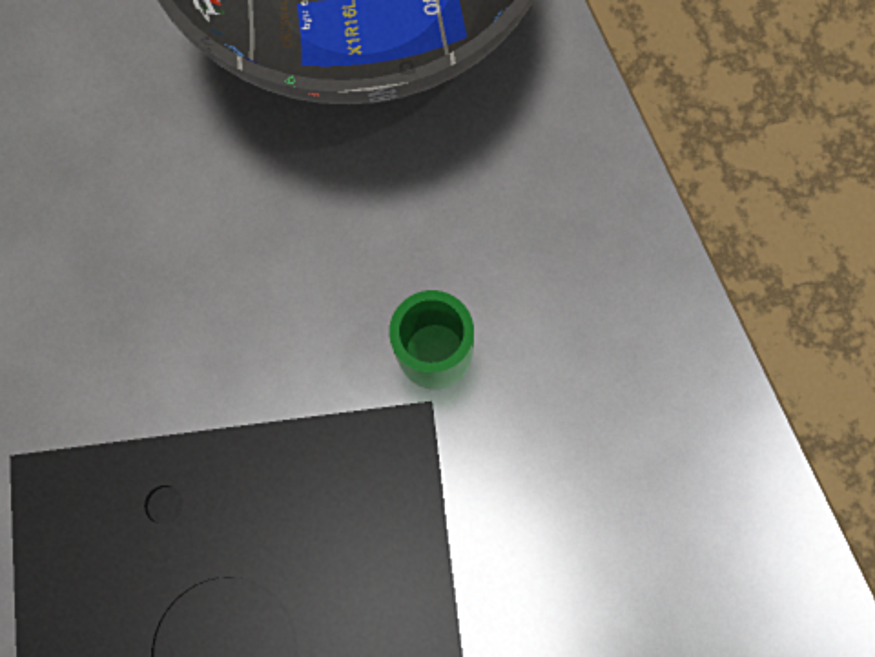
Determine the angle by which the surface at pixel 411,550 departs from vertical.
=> 90 degrees
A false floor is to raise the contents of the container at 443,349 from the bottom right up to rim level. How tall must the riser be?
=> 3cm
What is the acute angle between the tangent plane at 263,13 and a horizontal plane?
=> 35 degrees
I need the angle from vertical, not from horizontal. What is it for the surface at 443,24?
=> 56 degrees
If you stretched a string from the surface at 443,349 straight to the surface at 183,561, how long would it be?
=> 13cm
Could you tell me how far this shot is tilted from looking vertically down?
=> 14 degrees
